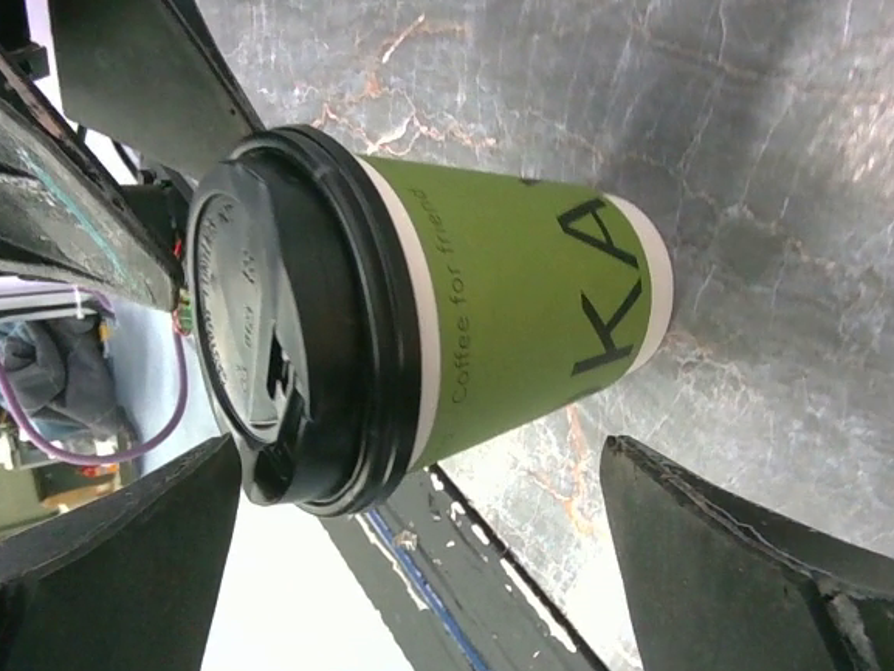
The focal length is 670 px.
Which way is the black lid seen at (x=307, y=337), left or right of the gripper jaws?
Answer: The black lid seen at (x=307, y=337)? left.
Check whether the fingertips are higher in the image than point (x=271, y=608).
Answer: Yes.
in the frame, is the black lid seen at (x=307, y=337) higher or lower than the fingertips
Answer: In the frame, the black lid seen at (x=307, y=337) appears higher than the fingertips.
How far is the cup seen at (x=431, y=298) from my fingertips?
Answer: It's 0.035 m.
